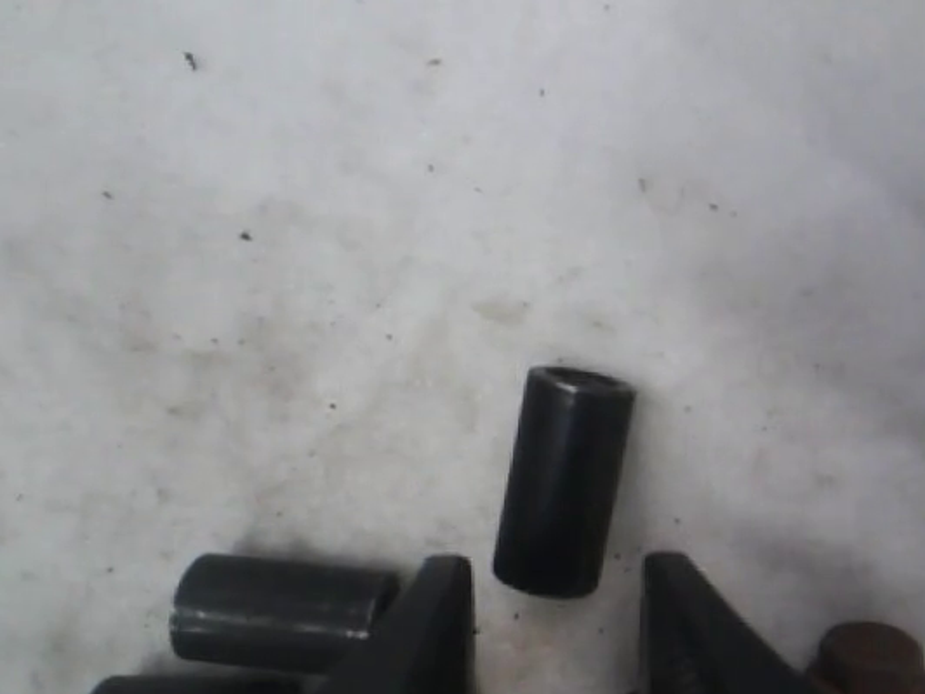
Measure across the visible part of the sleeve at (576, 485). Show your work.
Real span ~ 1.7 cm
Opposite edges: (509, 472), (616, 494)
Span in pixels = sqrt((616 - 509)**2 + (494 - 472)**2) = 109 px
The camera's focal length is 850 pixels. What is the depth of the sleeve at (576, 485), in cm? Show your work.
Distance from the camera = focal length * real span / span in pixels = 850 * 1.7 / 109 = 13.3 cm
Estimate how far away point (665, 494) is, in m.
0.144
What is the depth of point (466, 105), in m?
0.139
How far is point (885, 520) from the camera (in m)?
0.140
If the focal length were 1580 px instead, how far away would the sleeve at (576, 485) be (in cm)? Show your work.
Distance from the camera = focal length * real span / span in pixels = 1580 * 1.7 / 109 = 24.6 cm
